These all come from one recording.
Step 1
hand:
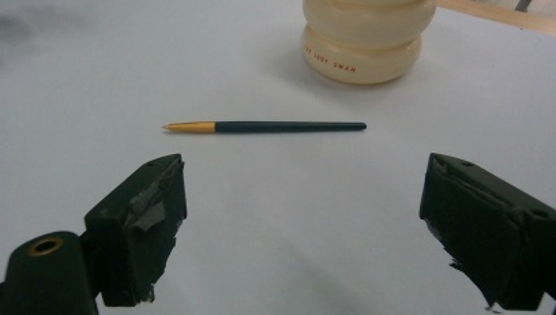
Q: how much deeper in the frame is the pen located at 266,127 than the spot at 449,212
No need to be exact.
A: 0.13 m.
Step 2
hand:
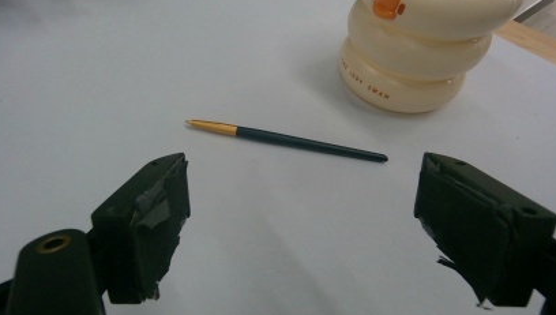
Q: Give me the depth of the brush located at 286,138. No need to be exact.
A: 0.21 m.
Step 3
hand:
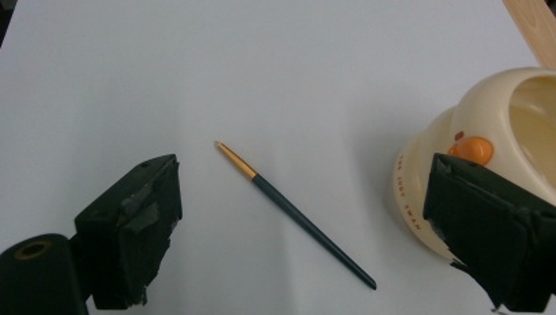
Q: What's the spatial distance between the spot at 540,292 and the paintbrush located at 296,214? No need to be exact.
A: 0.15 m.
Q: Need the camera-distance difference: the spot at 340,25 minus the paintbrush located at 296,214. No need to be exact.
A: 0.09 m.
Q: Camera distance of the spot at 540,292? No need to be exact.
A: 0.07 m.
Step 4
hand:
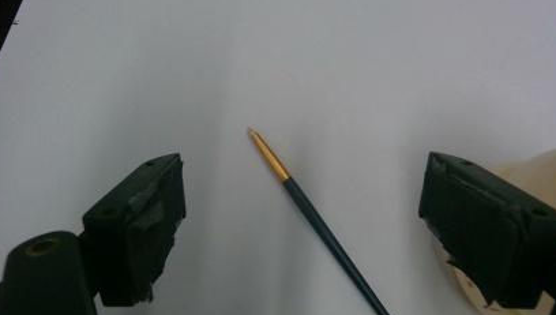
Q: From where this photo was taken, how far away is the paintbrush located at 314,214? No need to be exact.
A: 0.18 m.
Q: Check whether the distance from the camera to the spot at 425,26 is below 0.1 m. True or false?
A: False.
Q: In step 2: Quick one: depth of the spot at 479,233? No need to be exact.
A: 0.07 m.
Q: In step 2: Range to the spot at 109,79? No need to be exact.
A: 0.25 m.
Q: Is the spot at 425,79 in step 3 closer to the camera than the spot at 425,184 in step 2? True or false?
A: False.
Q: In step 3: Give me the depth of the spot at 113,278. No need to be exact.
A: 0.07 m.
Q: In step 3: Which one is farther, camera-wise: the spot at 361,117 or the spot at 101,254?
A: The spot at 361,117.
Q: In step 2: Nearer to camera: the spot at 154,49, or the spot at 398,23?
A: The spot at 398,23.
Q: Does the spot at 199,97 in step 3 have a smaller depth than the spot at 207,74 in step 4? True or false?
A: False.
